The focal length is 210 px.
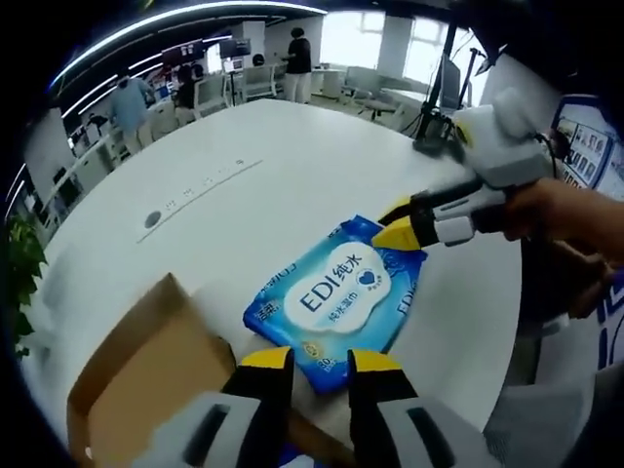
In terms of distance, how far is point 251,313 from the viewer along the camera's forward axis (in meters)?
0.167

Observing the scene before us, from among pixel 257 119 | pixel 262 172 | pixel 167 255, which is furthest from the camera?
pixel 257 119

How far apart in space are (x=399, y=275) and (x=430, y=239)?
50 millimetres

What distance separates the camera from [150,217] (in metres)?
0.280

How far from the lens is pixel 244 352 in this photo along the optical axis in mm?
181

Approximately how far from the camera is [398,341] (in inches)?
7.73

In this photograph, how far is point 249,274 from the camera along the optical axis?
0.764 feet

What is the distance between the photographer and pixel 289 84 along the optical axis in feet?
7.341

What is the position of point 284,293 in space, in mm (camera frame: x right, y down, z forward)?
(-34, 36, 184)

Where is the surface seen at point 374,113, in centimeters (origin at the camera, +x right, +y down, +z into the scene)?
(68.2, -181.8, 212.6)

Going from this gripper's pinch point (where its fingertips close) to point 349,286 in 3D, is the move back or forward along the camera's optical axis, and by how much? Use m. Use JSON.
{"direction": "forward", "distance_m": 0.059}

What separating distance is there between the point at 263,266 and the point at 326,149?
0.322m

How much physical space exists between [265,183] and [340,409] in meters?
0.345

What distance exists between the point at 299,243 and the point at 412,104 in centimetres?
194.0

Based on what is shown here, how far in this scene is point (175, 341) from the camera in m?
0.149

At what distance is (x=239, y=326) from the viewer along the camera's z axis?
0.196 m

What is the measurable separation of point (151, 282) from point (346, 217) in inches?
11.79

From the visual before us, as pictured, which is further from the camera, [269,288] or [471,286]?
[471,286]

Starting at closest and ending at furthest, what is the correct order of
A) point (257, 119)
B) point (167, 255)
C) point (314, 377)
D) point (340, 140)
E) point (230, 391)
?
1. point (230, 391)
2. point (314, 377)
3. point (167, 255)
4. point (340, 140)
5. point (257, 119)

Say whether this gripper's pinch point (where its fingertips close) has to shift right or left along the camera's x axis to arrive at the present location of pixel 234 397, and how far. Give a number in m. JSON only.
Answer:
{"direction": "left", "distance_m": 0.030}

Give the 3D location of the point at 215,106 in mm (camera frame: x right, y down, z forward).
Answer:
(-1193, -1669, 1636)

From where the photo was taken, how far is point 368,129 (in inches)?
21.22

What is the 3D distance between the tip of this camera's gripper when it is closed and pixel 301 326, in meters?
0.042

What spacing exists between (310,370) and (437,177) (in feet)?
1.540

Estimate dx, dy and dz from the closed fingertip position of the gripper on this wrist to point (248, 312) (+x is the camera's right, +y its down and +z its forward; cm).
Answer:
(-6.2, 0.0, 4.2)

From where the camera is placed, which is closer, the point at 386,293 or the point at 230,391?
the point at 230,391
